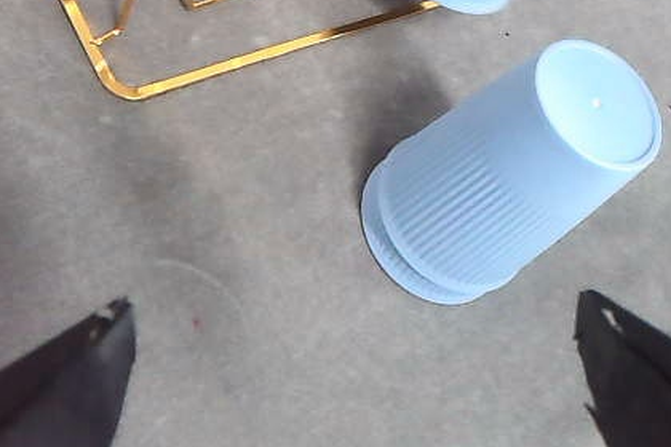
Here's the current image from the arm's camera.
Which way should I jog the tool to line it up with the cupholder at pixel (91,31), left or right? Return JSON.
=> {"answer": "left"}
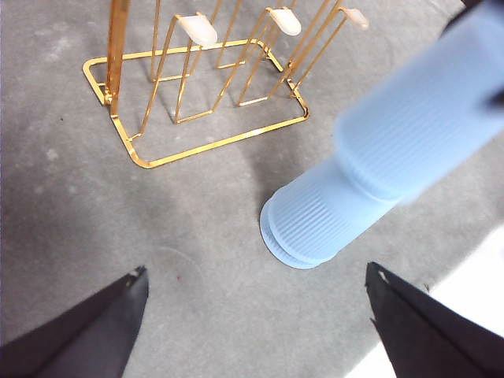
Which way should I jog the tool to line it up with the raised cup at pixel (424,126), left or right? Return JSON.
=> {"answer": "right"}
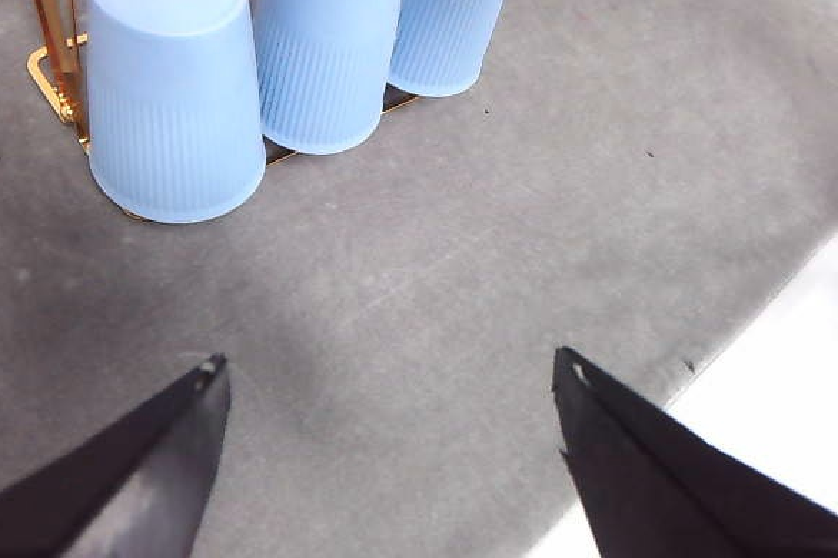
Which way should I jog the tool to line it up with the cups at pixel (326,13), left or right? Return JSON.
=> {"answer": "left"}
